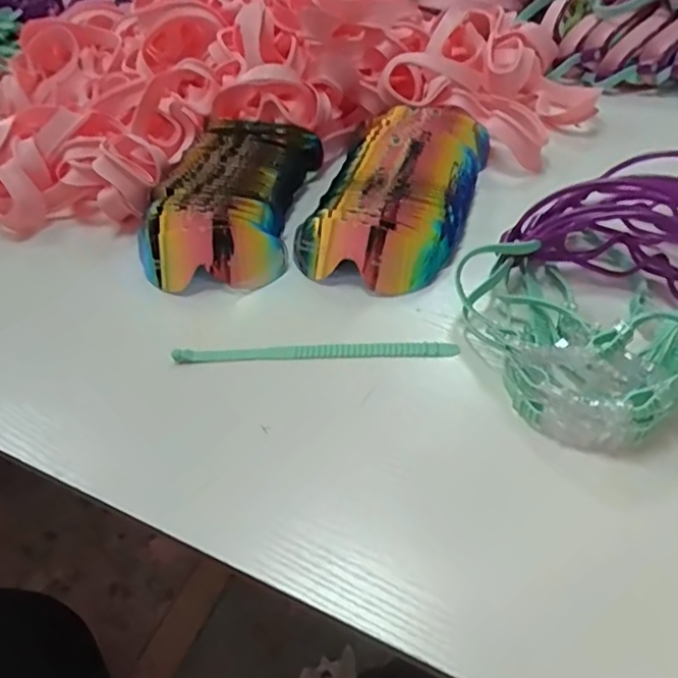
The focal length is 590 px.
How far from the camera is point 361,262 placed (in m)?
0.523

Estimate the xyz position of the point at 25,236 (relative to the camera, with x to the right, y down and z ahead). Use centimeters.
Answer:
(-30.8, -10.1, 58.3)

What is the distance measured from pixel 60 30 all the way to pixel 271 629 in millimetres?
985

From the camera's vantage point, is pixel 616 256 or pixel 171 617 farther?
pixel 171 617

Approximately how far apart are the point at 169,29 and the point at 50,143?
254 mm

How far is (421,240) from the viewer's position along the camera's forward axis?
0.501m

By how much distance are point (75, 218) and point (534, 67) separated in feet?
1.726

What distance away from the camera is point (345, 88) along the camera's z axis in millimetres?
640

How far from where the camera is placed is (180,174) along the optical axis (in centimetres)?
56.4

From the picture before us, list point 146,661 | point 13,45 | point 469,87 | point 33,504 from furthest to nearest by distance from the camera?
1. point 33,504
2. point 146,661
3. point 13,45
4. point 469,87

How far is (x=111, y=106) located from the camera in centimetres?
63.9

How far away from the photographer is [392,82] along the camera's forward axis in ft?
2.119

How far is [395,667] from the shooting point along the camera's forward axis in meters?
0.457

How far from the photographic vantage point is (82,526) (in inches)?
47.03

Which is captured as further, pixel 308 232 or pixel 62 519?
pixel 62 519

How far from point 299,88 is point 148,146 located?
0.170 m

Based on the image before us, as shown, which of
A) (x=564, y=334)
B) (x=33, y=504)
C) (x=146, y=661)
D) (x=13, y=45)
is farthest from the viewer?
(x=33, y=504)

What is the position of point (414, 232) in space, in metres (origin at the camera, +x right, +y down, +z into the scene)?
(0.064, -0.090, 0.503)

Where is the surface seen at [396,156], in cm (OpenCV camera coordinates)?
(5.3, -16.7, 54.2)

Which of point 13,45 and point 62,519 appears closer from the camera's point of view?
point 13,45

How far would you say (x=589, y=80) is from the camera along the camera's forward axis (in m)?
0.703

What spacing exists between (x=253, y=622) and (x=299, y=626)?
3.32 inches

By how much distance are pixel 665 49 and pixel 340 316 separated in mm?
507
